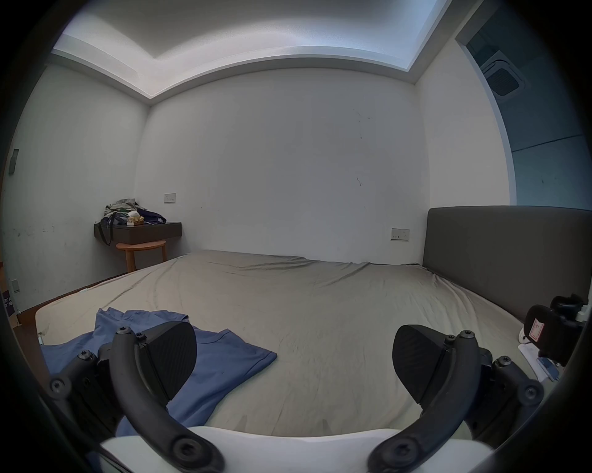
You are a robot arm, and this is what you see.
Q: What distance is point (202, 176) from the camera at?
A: Point (202, 176) sits about 143.6 centimetres away.
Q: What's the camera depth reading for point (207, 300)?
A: Somewhere near 62.8 centimetres.
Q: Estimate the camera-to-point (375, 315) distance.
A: It's about 58.9 centimetres away.
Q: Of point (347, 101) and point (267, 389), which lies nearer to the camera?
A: Point (267, 389), I think.
